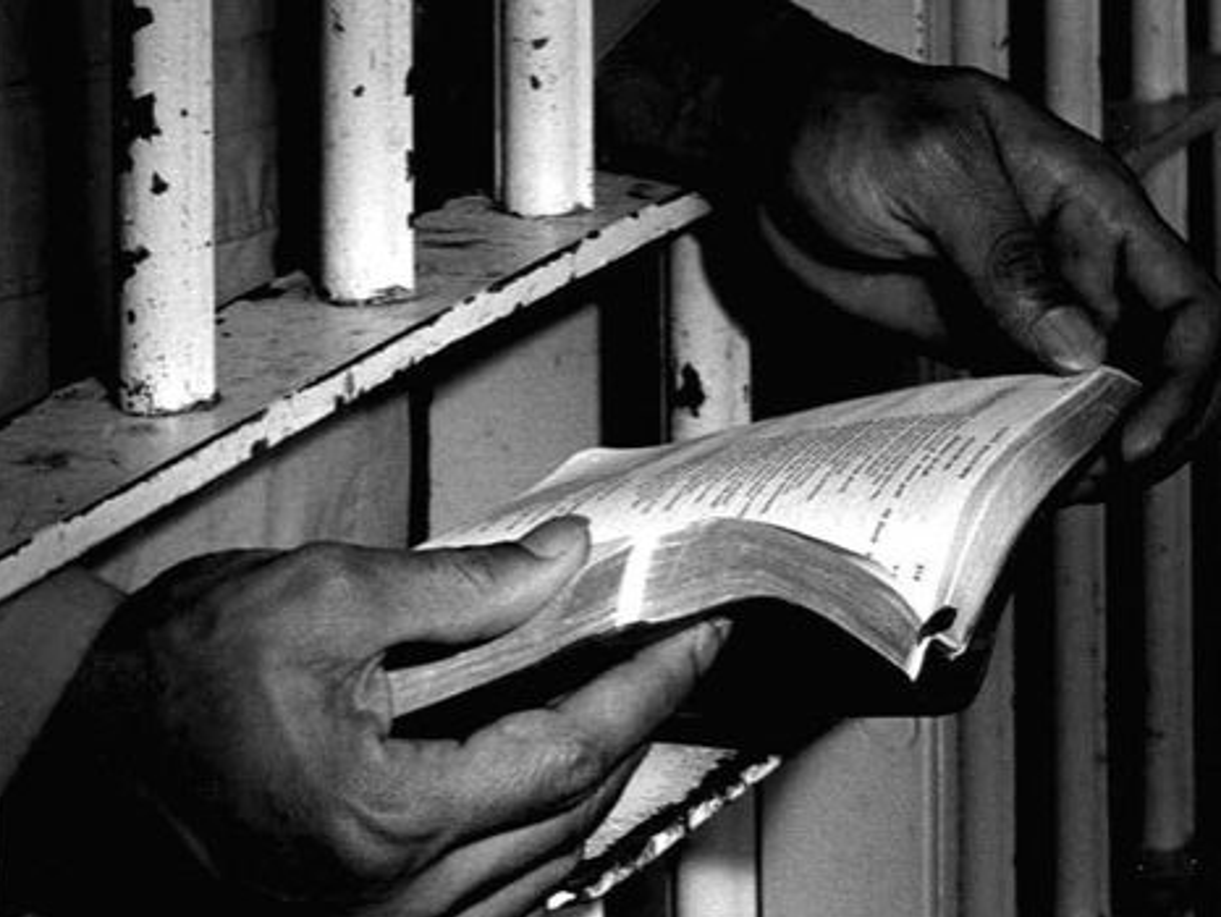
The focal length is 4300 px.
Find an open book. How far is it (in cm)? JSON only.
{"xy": [800, 520], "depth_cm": 129.7}
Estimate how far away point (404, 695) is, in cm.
122.2
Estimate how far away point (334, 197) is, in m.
1.329
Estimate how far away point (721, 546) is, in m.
1.247
